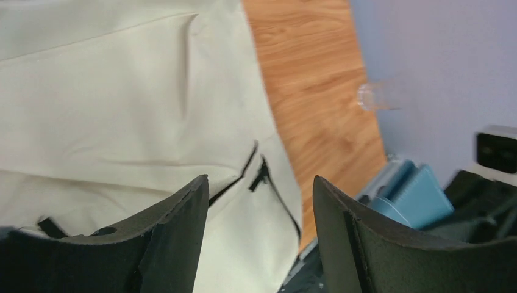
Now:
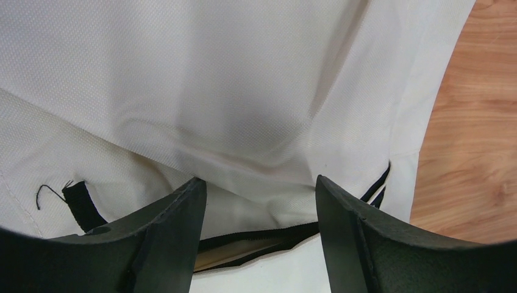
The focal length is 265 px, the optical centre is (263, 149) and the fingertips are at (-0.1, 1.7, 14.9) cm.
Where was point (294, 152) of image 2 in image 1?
[188, 147]
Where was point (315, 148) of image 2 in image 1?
[200, 141]
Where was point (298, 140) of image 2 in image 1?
[185, 139]
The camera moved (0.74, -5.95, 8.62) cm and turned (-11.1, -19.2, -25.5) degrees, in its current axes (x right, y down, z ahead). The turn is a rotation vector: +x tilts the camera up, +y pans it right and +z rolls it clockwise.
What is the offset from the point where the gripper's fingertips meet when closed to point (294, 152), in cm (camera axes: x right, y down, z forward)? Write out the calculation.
In image 1: (188, 147)
Lens distortion: small
Corrected for the turn = (188, 147) rotated by (11.1, 19.2, 25.5) degrees = (295, 84)
Shift in y = 84 - 152 = -68 px
Pixels from centre = 84 - 149 = -65 px
Depth = (focal length · move down - pixels from centre · move ahead) / shift = (265 · (-5.95) - (-65) · 8.62) / (-68) = (-1576.75 - (-560.3)) / (-68) = -1016.45 / (-68) = 14.9 cm
Right of the camera = (x - centre x) · depth / focal length = (294 - 263) · 14.9 / 265 = 1.7 cm
Down from the camera = (y - centre y) · depth / focal length = (152 - 149) · 14.9 / 265 = 0.2 cm
Offset = (right, down, depth) - fingertips = (1.7, 0.2, 14.9) - (-0.1, 1.7, 14.9) = (1.8, -1.5, 0.0) cm
Between the fingers? maybe
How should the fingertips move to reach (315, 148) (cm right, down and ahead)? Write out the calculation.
In image 1: (200, 141)
Lens distortion: small
Corrected for the turn = (200, 141) rotated by (11.1, 19.2, 25.5) degrees = (308, 83)
Shift in y = 83 - 148 = -65 px
Pixels from centre = 83 - 149 = -66 px
Depth = (focal length · move down - pixels from centre · move ahead) / shift = (265 · (-5.95) - (-66) · 8.62) / (-65) = (-1576.75 - (-568.92)) / (-65) = -1007.83 / (-65) = 15.5 cm
Right of the camera = (x - centre x) · depth / focal length = (315 - 263) · 15.5 / 265 = 3.0 cm
Down from the camera = (y - centre y) · depth / focal length = (148 - 149) · 15.5 / 265 = -0.1 cm
Offset = (right, down, depth) - fingertips = (3.0, -0.1, 15.5) - (-0.1, 1.7, 14.9) = (3.1, -1.8, 0.6) cm
Between the fingers? no
